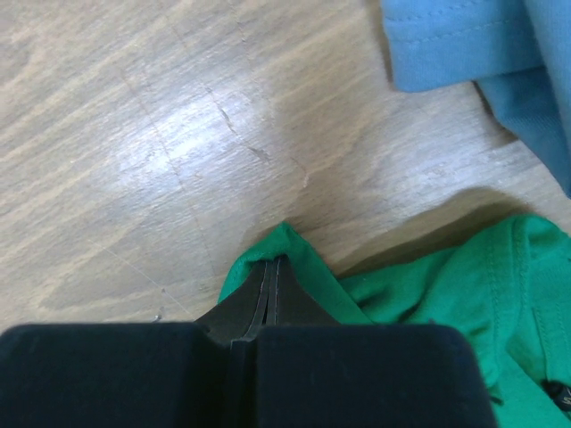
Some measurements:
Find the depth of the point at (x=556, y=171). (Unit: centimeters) Roughly 10.0 cm from the viewpoint.
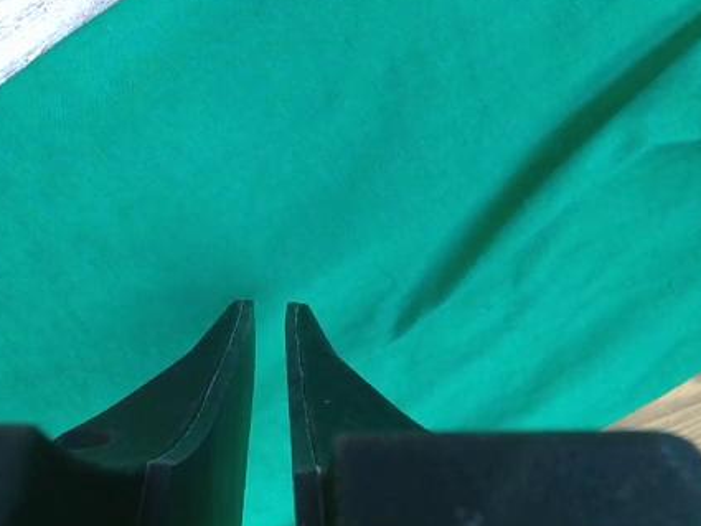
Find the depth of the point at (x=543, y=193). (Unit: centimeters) Roughly 18.8 cm from the viewpoint.
